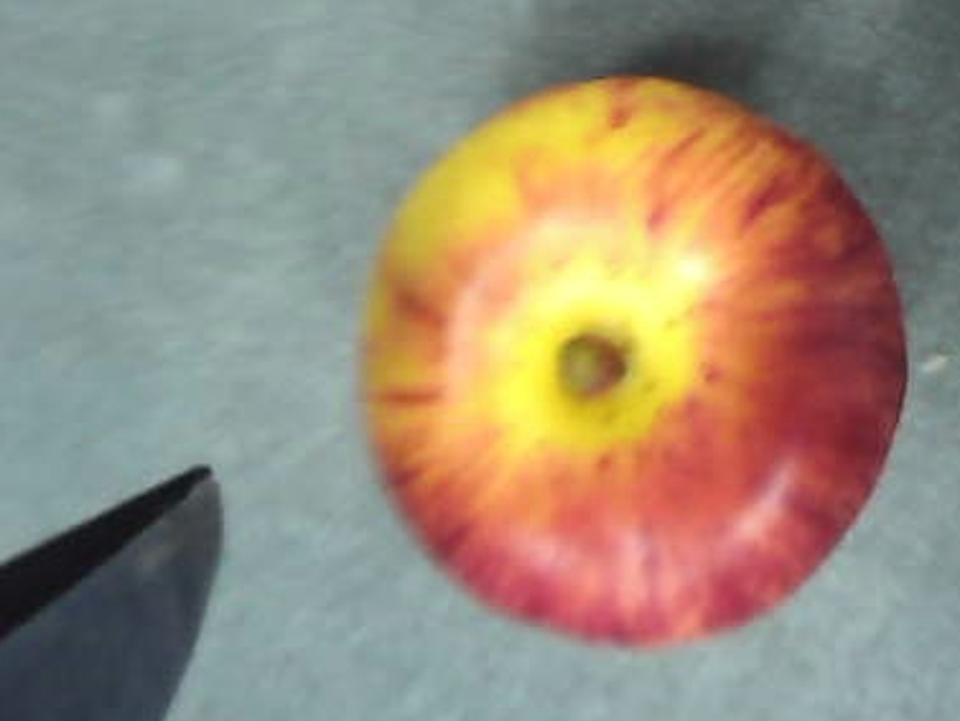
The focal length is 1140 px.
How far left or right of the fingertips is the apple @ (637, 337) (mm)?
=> Right by 1 millimetre.
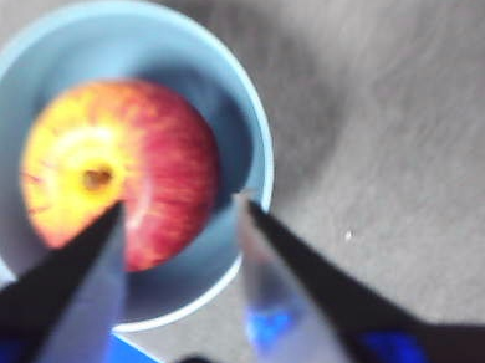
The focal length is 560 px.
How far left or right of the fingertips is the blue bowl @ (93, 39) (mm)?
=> Left by 38 millimetres.
